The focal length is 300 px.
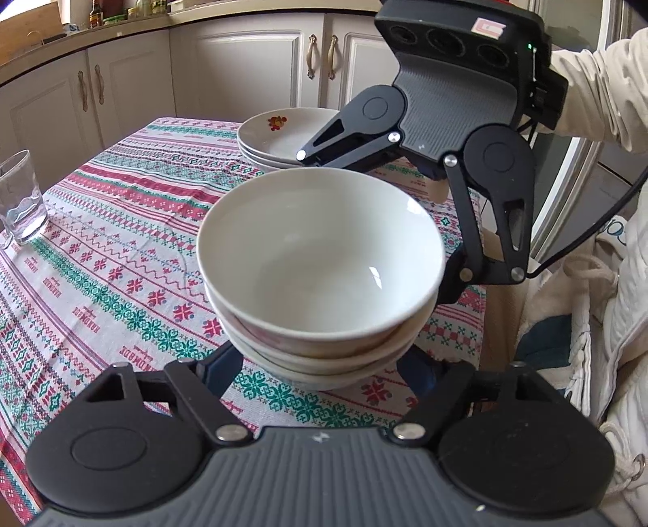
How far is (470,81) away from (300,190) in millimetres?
123

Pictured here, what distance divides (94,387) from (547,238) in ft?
2.77

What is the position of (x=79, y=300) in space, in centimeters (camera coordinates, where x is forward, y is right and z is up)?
(19.6, -20.6, -2.2)

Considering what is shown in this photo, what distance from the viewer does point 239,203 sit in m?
0.15

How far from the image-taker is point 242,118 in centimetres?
96.3

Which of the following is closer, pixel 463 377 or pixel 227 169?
pixel 463 377

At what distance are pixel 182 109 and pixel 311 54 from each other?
610 millimetres

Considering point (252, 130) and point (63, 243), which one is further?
point (252, 130)

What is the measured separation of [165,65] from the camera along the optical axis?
2.771 ft

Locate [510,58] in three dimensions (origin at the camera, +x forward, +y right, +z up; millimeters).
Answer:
(101, 96, 109)

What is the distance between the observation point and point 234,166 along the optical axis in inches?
13.81

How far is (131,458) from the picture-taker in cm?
4.4

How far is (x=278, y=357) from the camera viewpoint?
3.98 inches

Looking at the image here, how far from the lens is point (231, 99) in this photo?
3.011 ft

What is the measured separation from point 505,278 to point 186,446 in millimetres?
152

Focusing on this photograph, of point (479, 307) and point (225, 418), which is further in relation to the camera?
point (479, 307)

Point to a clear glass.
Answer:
[20, 199]

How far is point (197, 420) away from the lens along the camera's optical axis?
64 millimetres
